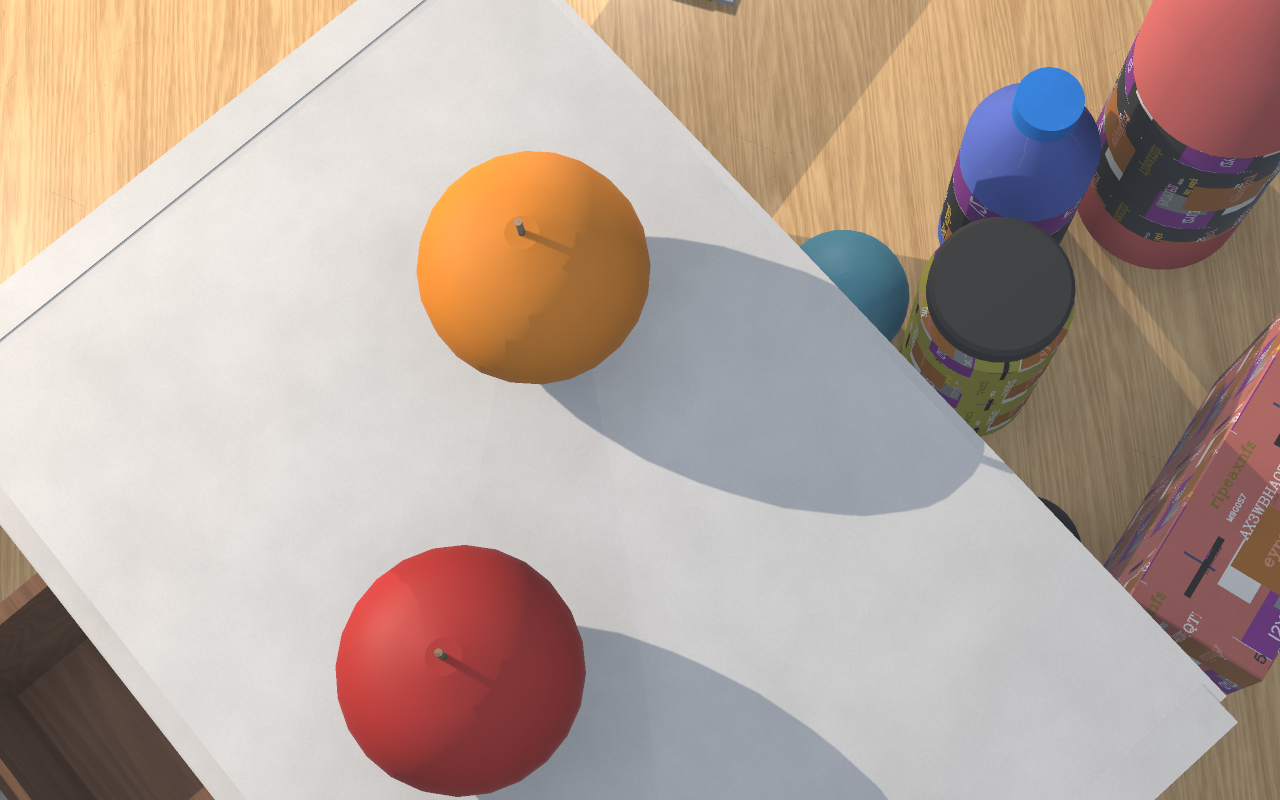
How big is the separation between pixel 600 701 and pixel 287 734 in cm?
10.8

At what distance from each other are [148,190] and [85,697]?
0.337 metres

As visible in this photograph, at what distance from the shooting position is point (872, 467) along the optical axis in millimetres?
655

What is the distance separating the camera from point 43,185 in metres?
1.020

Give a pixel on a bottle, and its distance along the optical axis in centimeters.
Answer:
(1025, 156), 83.9 centimeters

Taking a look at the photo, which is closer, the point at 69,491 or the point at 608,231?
the point at 608,231

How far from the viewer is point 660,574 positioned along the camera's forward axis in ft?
2.133

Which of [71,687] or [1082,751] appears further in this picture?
[71,687]

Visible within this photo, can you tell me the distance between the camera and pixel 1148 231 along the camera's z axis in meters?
0.928

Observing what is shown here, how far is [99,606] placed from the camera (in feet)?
2.158

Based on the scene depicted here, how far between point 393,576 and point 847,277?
0.383 meters

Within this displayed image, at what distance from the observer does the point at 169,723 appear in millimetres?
665

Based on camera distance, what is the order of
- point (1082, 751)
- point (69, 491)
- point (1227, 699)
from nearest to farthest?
point (1082, 751) < point (69, 491) < point (1227, 699)

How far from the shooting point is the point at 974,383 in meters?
0.851

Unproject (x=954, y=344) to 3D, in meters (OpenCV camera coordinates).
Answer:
(0.138, -0.024, 0.823)

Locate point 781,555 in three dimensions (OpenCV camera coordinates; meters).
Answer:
(0.049, 0.054, 0.649)

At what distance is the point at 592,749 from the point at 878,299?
13.83 inches

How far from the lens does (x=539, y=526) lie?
2.154ft
